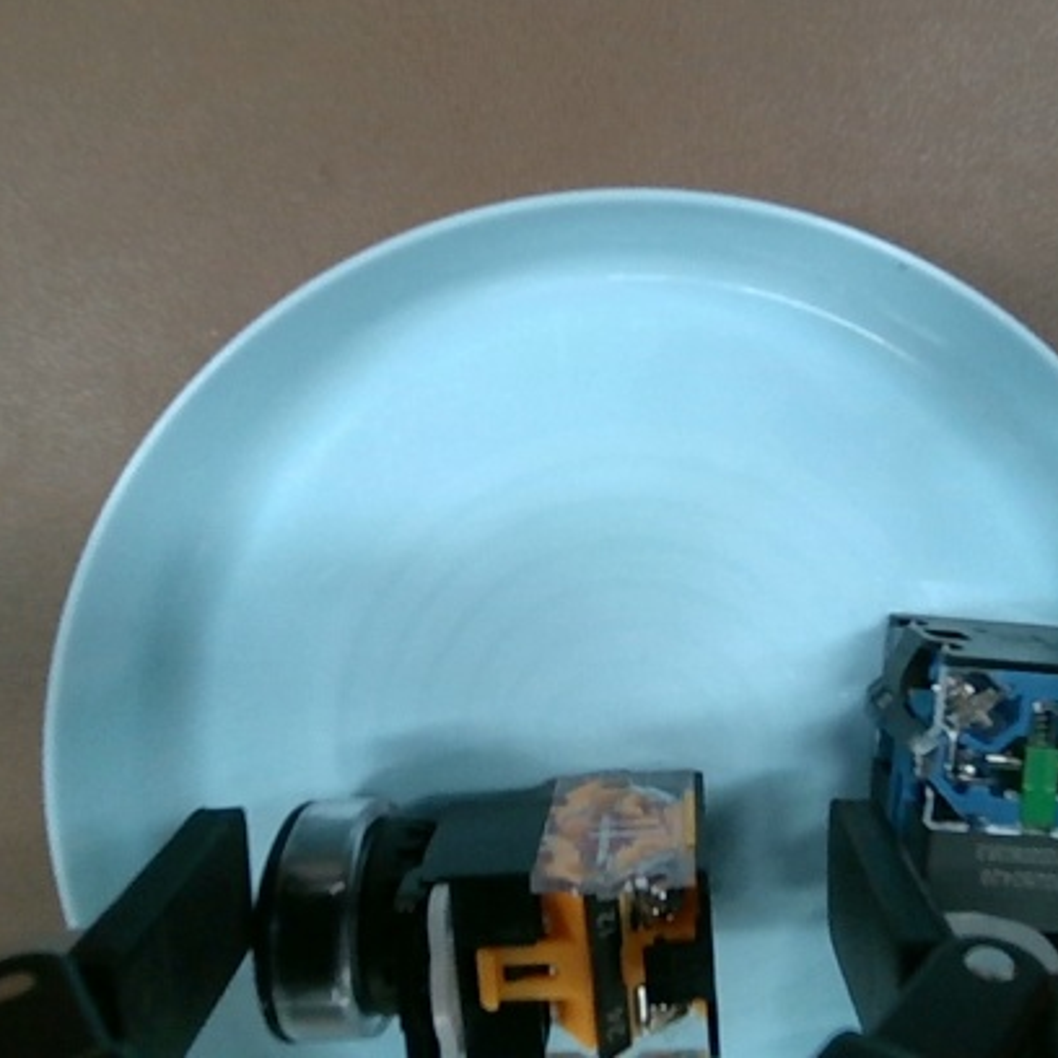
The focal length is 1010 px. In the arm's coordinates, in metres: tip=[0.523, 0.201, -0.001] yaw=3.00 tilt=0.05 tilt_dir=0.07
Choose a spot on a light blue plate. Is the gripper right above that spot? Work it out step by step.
Light blue plate: at (600, 465)
Going straight down, the gripper lands at: (544, 827)
Error right in the picture ≈ 0.010 m
Error up in the picture ≈ 0.059 m
Picture right, in the arm's axes = (cos(yaw), sin(yaw)) = (cos(3.00), sin(3.00)) = (-0.990, 0.141)
Picture up, in the arm's axes = (-sin(yaw), cos(yaw)) = (-0.141, -0.990)
Move = error right × picture right + error up × picture up = 0.010 × (-0.990, 0.141) + 0.059 × (-0.141, -0.990) = (-0.018, -0.057) m
New position = tip + move = (0.523, 0.201) + (-0.018, -0.057) = (0.505, 0.144) m
Length of the move = √((-0.018)² + (-0.057)²) = 0.060 m
Lined up (within 0.02 m)? 0.060 ≥ 0.02, so no
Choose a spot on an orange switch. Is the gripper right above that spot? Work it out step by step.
Orange switch: at (548, 916)
Going straight down, the gripper lands at: (544, 827)
Error right in the picture ≈ 0.004 m
Error up in the picture ≈ 0.000 m
Picture right, in the arm's axes = (cos(yaw), sin(yaw)) = (cos(3.00), sin(3.00)) = (-0.990, 0.141)
Picture up, in the arm's axes = (-sin(yaw), cos(yaw)) = (-0.141, -0.990)
Move = error right × picture right + error up × picture up = 0.004 × (-0.990, 0.141) + 0.000 × (-0.141, -0.990) = (-0.004, 0.001) m
New position = tip + move = (0.523, 0.201) + (-0.004, 0.001) = (0.519, 0.202) m
Length of the move = √((-0.004)² + 0.001²) = 0.004 m
Lined up (within 0.02 m)? 0.004 < 0.02, so yes
